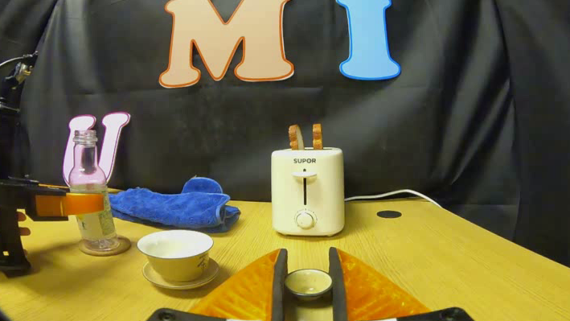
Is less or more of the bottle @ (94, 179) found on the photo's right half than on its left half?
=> less
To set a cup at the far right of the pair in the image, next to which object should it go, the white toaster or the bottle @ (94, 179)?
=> the white toaster
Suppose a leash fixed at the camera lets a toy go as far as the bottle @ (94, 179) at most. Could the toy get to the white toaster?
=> no
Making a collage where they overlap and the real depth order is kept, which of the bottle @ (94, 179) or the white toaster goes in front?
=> the bottle
